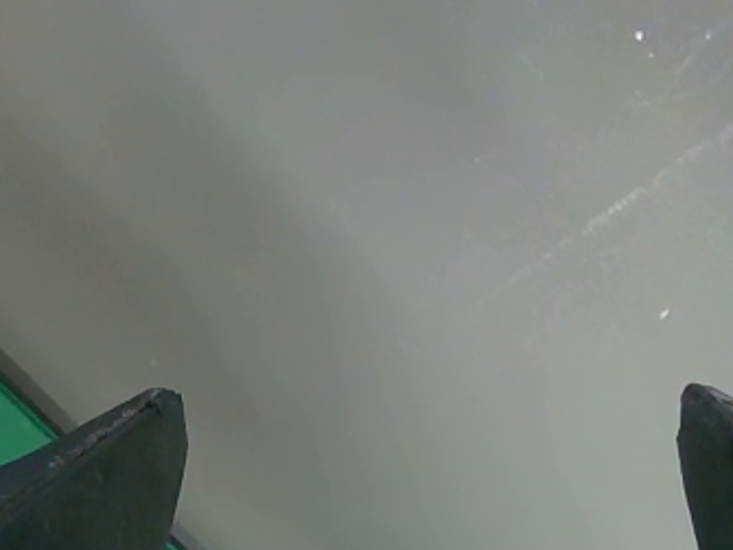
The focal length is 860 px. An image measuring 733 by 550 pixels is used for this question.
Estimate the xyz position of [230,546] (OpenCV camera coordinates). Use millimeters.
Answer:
(-52, 105, 330)

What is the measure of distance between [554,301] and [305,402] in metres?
0.096

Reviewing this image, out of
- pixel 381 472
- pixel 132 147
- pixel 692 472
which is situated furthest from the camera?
pixel 381 472

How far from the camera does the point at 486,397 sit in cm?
30.4

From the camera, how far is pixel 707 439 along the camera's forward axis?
12.9 centimetres

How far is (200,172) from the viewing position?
0.289 meters

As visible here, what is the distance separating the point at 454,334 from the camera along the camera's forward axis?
29.8cm

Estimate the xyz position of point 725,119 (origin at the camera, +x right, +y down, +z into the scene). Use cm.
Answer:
(11.5, -5.0, 26.9)

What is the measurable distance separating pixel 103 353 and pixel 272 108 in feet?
0.354

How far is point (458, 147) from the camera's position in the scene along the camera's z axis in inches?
10.98

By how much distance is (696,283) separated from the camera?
0.935 ft

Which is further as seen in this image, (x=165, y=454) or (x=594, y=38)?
(x=594, y=38)

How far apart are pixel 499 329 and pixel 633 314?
0.152ft

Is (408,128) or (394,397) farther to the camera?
(394,397)

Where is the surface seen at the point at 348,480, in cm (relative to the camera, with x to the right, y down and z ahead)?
(-0.6, 7.7, 31.8)

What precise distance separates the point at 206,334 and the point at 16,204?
0.077 meters

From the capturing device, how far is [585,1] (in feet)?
0.860

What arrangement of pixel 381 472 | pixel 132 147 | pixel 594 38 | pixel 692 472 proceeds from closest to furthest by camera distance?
pixel 692 472, pixel 594 38, pixel 132 147, pixel 381 472

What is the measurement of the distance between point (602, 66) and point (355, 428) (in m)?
0.151

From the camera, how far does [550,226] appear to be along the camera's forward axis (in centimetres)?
28.4

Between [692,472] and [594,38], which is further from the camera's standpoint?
[594,38]

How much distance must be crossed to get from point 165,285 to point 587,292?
146 mm

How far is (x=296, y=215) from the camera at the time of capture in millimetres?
290
